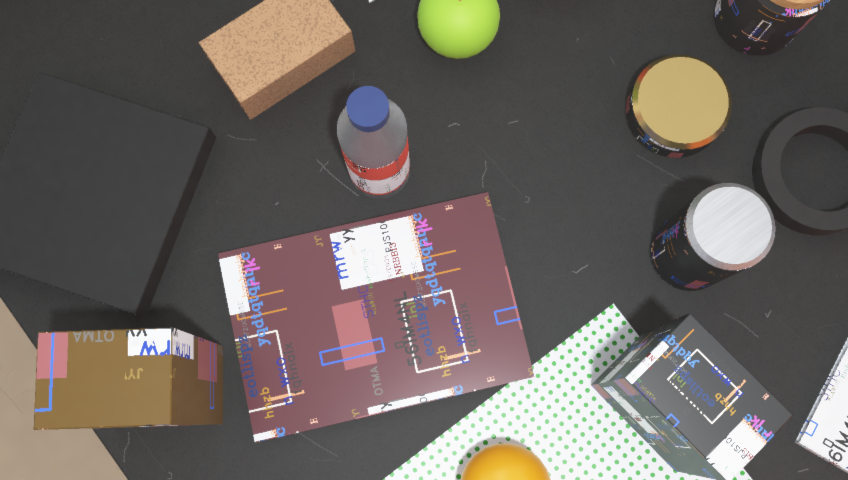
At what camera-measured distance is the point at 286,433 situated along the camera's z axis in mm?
777

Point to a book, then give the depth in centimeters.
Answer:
(373, 316), 79.5 centimeters

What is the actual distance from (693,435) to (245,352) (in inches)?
14.36

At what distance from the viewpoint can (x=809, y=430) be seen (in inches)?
30.54

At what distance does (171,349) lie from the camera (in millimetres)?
638

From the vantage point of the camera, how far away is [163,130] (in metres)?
0.806

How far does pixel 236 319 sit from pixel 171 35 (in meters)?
0.268

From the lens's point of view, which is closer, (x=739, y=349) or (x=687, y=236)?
(x=687, y=236)

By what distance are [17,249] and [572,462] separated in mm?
493

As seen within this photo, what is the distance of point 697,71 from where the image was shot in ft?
2.654

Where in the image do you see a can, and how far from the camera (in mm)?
(713, 237), 693 mm

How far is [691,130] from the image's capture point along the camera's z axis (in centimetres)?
79.9

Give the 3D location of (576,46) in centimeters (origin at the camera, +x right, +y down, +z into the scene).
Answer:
(13.7, -17.4, 85.1)

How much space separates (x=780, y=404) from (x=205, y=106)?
1.745 ft

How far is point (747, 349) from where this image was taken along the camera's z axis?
0.799m

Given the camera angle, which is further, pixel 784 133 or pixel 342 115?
pixel 784 133

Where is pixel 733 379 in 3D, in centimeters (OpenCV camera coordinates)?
(21.3, 9.6, 65.2)

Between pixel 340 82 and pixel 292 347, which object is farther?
pixel 340 82

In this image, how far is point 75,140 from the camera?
80.5 centimetres
